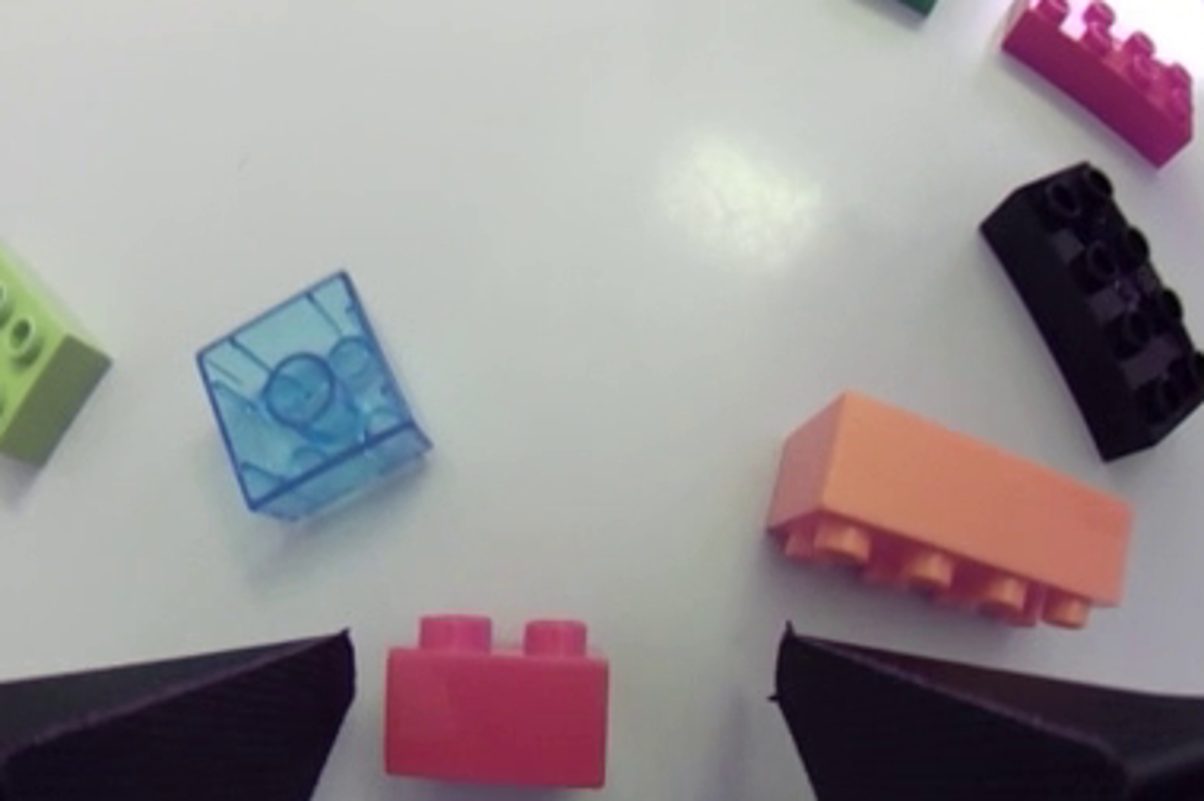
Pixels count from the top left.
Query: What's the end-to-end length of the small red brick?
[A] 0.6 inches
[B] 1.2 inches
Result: [B] 1.2 inches
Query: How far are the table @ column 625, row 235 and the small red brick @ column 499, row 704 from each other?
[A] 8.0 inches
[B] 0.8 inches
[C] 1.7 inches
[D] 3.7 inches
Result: [D] 3.7 inches
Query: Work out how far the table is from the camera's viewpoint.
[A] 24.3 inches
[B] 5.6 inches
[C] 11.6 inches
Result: [B] 5.6 inches
